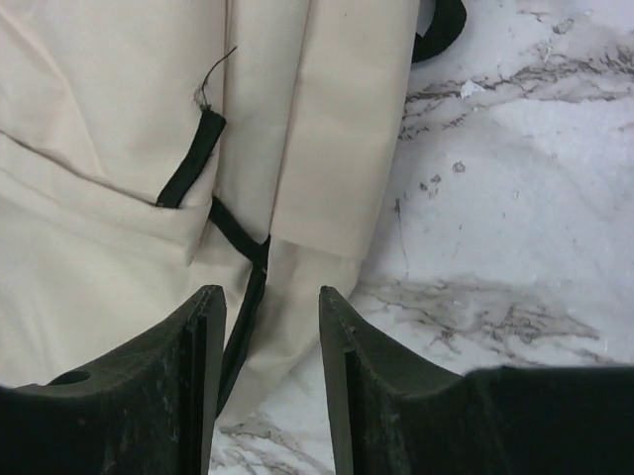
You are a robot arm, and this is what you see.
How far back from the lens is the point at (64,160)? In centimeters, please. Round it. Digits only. 21
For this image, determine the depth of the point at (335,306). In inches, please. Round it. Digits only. 5
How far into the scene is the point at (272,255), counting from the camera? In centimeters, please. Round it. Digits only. 22
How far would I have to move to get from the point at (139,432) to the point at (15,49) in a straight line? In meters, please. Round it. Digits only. 0.22
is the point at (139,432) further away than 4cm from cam Yes.
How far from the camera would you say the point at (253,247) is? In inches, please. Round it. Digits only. 9
